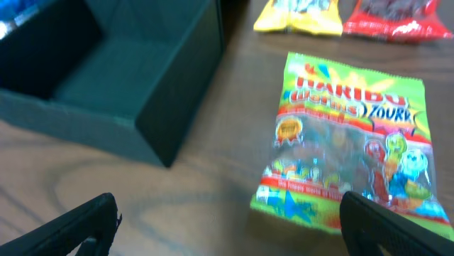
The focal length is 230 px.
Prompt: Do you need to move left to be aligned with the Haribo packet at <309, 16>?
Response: no

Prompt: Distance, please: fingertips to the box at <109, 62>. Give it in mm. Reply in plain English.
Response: The gap from the gripper tips to the box at <109, 62> is around 301 mm.

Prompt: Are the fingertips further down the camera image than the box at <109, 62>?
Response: Yes.

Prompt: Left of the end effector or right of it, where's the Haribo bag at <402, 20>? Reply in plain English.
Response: With respect to the fingers, the Haribo bag at <402, 20> is located on the right.

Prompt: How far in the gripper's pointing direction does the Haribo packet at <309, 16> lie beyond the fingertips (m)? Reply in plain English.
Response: The gripper's remaining advance to be level with the Haribo packet at <309, 16> is 0.254 m.

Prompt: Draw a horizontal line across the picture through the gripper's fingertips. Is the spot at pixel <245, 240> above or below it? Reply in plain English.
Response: In the picture, the spot at pixel <245, 240> is below the gripper's fingertips.

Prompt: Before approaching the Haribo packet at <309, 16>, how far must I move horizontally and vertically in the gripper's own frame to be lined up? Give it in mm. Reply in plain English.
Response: To center the Haribo packet at <309, 16> on the tool axis, the gripper moves 107 mm to the right and 77 mm up.

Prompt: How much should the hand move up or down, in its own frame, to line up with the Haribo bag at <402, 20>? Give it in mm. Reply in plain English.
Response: The TCP, moving up or down in gripper coordinates to center on the Haribo bag at <402, 20>, needs to go 73 mm up.

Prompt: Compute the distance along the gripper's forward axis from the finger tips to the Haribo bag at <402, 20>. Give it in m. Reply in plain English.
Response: Measured along the approach axis, the fingertips are short of the Haribo bag at <402, 20> by 0.227 m.

